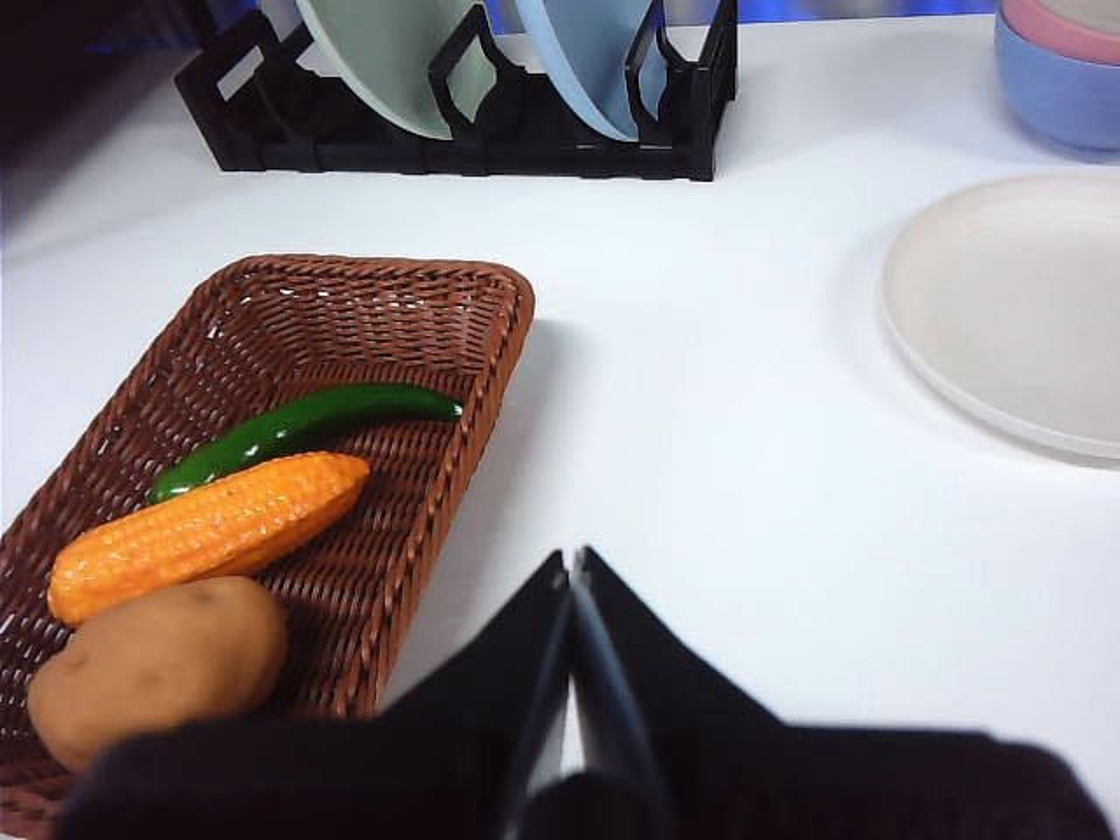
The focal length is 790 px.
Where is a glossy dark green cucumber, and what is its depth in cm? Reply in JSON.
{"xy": [300, 433], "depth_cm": 39.2}
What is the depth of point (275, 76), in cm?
64.3
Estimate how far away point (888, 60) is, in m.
0.631
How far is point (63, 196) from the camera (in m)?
0.678
